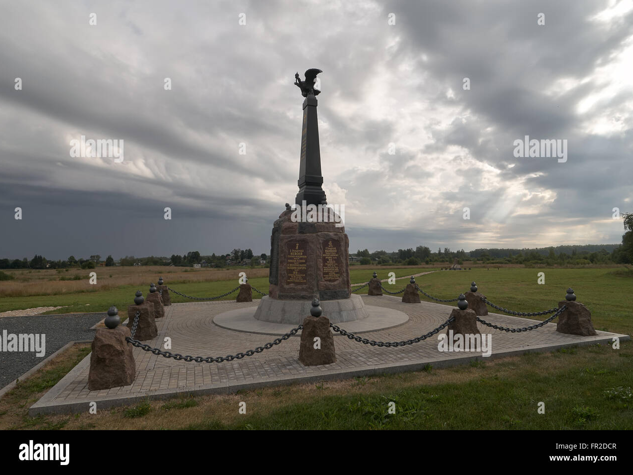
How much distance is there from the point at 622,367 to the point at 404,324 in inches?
203

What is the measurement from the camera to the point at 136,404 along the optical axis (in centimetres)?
496

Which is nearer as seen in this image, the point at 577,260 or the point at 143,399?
the point at 143,399

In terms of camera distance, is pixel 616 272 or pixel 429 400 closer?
pixel 429 400

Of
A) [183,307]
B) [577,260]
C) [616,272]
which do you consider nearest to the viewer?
[183,307]

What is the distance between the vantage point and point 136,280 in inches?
1188

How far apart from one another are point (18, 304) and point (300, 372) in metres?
19.2

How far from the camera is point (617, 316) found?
11862mm

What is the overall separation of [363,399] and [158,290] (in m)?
13.8

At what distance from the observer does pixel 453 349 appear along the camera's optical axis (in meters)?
7.65

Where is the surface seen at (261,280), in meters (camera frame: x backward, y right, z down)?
(-32.99, -5.48, 4.31)

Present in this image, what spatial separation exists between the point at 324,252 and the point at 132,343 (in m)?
6.34

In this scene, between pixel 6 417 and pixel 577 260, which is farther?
pixel 577 260

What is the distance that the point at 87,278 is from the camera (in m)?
33.2

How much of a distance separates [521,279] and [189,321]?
3016 cm

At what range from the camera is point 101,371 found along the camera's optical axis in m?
5.44

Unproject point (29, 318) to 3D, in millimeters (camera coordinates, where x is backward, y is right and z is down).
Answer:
(-13632, -11750, 3305)

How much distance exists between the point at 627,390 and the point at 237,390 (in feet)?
20.2

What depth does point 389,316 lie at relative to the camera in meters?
11.5

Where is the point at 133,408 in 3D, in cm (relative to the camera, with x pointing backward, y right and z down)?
(-482, -265, 248)

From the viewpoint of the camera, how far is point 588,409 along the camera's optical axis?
4399mm

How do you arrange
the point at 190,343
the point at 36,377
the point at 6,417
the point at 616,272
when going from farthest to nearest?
the point at 616,272 > the point at 190,343 > the point at 36,377 > the point at 6,417

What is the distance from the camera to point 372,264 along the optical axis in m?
65.3
